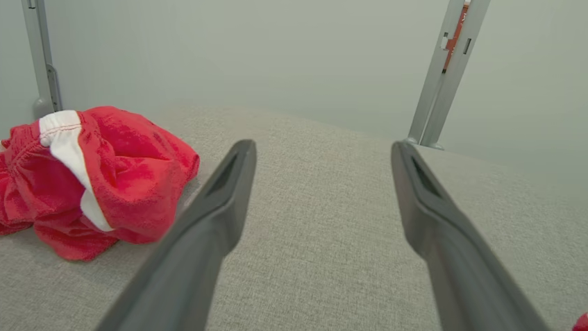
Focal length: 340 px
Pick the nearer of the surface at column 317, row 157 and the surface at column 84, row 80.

surface at column 317, row 157

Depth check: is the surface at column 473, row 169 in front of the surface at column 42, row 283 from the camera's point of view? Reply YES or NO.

NO

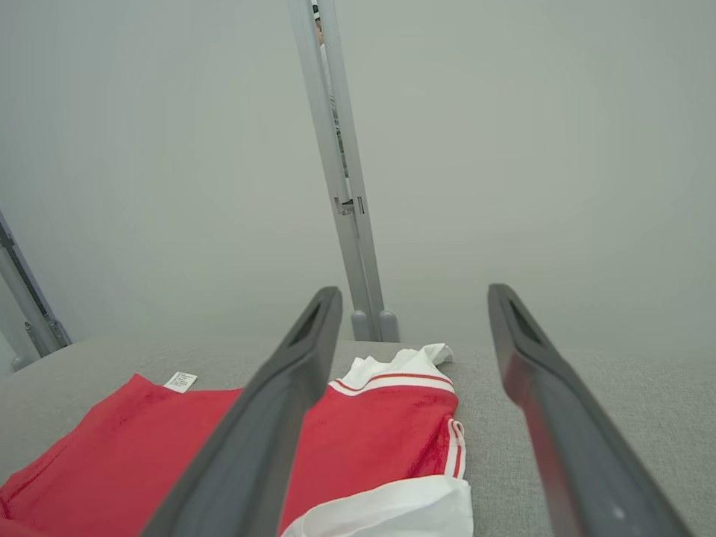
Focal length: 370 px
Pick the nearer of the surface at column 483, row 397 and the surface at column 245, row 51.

surface at column 483, row 397

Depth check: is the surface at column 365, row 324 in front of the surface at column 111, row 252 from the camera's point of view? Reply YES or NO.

YES

